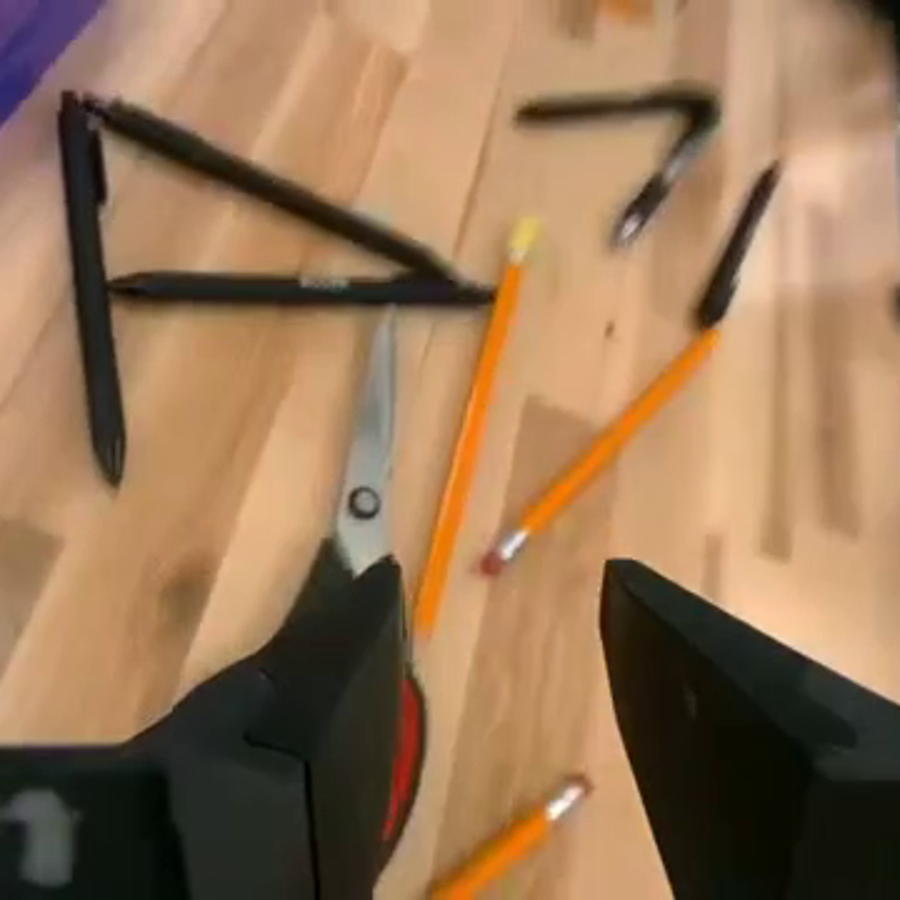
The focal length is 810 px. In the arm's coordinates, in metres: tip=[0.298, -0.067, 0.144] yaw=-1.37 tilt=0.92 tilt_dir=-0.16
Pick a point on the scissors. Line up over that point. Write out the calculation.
Scissors: pixel (361, 488)
Going straight down, the gripper lands at: (252, 752)
Gap right in the image ≈ 0.024 m
Gap up in the image ≈ 0.084 m
Image right, in the arm's axes = (cos(yaw), sin(yaw)) = (cos(-1.37), sin(-1.37)) = (0.199, -0.980)
Image up, in the arm's axes = (-sin(yaw), cos(yaw)) = (0.980, 0.199)
Move = gap right · image right + gap up · image up = 0.024 · (0.199, -0.980) + 0.084 · (0.980, 0.199) = (0.087, -0.007) m
New position = tip + move = (0.298, -0.067) + (0.087, -0.007) = (0.385, -0.074) m
Length of the move = √(0.087² + (-0.007)²) = 0.087 m
Lined up to begin with (within 0.02 m)? 0.087 ≥ 0.02, so no
